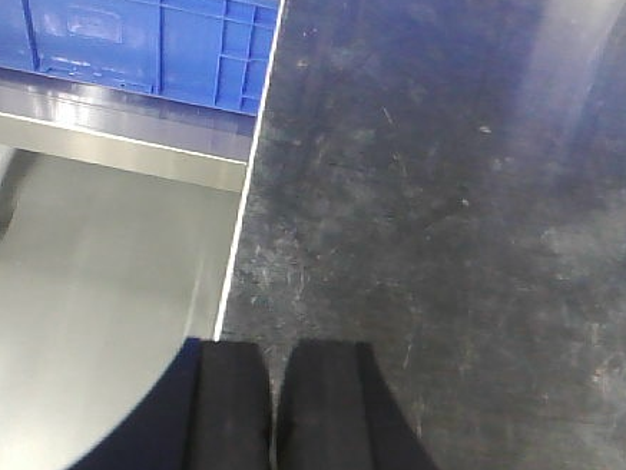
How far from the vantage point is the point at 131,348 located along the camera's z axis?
1095 mm

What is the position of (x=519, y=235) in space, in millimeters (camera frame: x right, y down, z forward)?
(77, 0, 277)

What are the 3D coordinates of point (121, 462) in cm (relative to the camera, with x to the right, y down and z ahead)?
(-2.2, 2.6, 8.2)

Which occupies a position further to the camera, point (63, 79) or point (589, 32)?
point (63, 79)

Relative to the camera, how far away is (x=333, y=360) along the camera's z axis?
4.28 inches

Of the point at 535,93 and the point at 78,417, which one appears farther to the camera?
the point at 78,417

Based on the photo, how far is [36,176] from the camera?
1.222 m

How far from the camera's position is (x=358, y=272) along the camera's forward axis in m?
0.256

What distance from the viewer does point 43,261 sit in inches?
44.99

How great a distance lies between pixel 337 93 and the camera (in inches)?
12.00

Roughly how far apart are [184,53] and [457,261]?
0.556m

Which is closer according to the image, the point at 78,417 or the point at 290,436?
the point at 290,436

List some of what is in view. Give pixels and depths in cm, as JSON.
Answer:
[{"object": "blue crate", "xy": [89, 9], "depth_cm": 70.5}]

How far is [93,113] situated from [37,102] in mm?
61

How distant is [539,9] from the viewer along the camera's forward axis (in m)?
0.355

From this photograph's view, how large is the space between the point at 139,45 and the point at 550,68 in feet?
1.692

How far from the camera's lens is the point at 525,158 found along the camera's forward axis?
11.80 inches

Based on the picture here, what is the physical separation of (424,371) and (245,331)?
60 millimetres
